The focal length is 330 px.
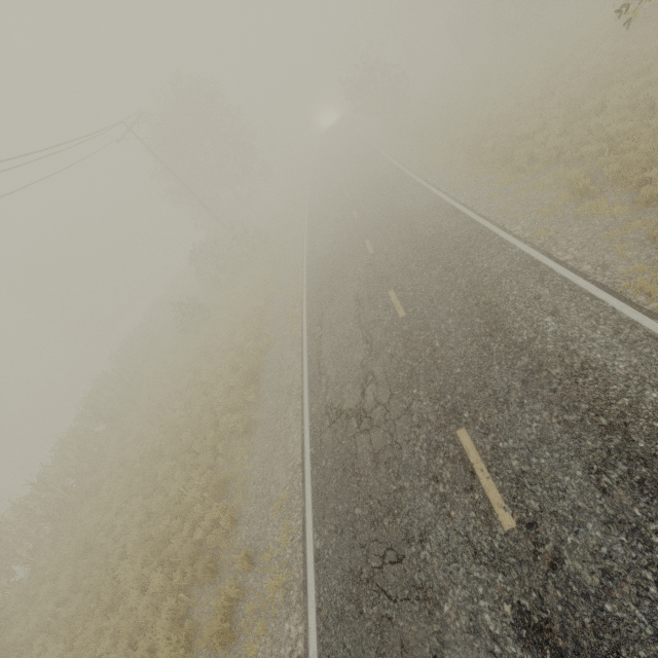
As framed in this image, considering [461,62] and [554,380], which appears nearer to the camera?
[554,380]

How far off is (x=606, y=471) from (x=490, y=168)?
12.5 meters

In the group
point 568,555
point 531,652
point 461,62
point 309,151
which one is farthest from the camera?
point 309,151

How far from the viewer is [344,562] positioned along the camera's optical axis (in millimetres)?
5824

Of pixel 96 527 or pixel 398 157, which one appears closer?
pixel 96 527

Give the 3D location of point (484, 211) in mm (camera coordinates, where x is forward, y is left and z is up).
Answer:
(11367, -5382, 4067)

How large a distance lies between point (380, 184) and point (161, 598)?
20436mm

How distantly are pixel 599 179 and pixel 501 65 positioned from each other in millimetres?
19679

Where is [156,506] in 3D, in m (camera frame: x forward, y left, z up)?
(9.77, 5.12, -5.27)

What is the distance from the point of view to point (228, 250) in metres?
25.8

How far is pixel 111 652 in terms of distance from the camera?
7.78 meters

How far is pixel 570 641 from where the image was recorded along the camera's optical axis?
12.1ft

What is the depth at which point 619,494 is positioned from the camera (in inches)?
170

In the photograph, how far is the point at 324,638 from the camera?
17.2ft

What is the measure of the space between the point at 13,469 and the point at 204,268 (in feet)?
78.4

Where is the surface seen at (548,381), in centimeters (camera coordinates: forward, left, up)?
(586, -391, -94)

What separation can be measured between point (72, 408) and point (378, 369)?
33971 millimetres

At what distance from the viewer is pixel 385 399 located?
25.6ft

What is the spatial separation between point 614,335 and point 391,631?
602 centimetres

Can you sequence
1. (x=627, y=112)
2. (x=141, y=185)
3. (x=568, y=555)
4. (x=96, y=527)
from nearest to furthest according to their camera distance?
(x=568, y=555) → (x=627, y=112) → (x=96, y=527) → (x=141, y=185)

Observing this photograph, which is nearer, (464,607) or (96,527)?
(464,607)
